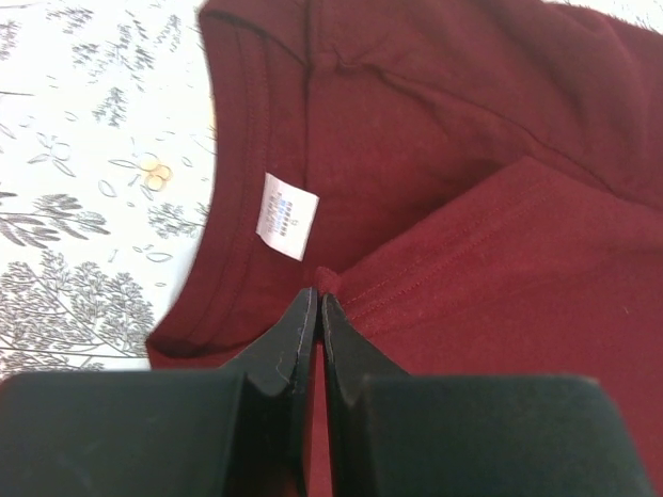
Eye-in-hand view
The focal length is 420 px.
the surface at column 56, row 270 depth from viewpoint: 192 mm.
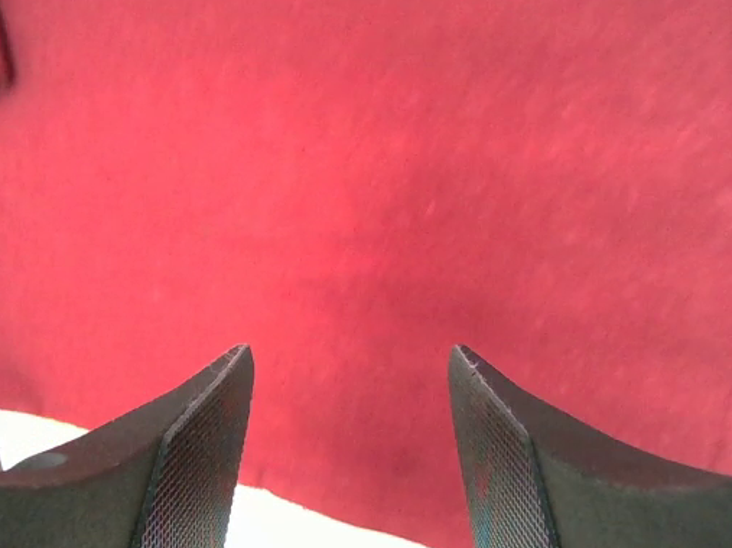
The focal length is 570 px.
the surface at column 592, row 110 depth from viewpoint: 193 mm.
